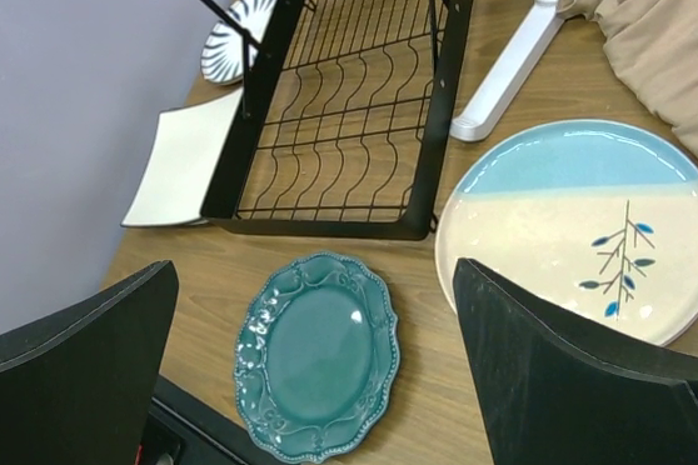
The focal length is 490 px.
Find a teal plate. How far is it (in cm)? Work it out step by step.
Position in the image: (317, 356)
Opposite edges: (287, 462), (345, 256)
Size in pixels = sqrt((345 - 287)^2 + (462 - 256)^2) = 214 px
Physical size: about 20.1 cm
Distance = focal length * physical size / size in pixels = 490 * 20.1 / 214 = 46.0 cm
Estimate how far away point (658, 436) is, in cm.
5.5
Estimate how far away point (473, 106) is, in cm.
49.0
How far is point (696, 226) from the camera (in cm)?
34.1
